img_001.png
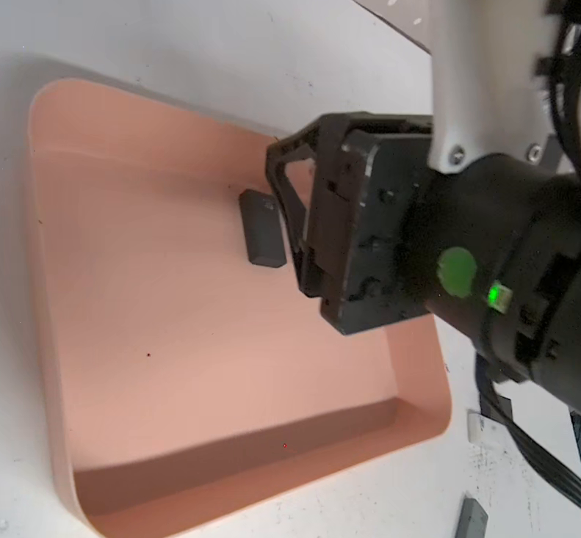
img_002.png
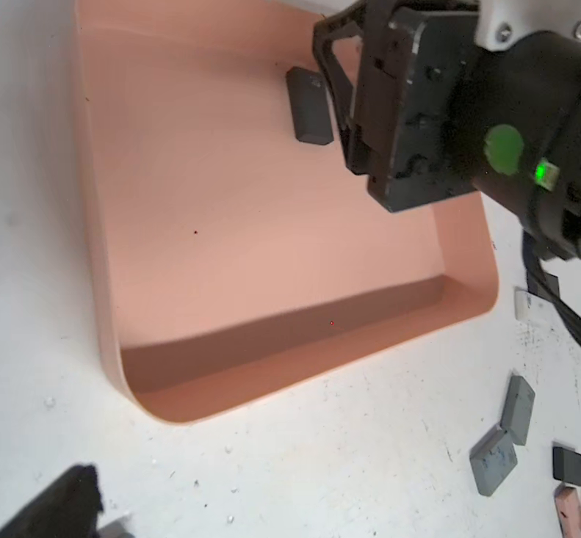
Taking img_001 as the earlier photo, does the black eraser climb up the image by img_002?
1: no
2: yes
2
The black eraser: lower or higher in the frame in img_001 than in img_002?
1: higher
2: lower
2
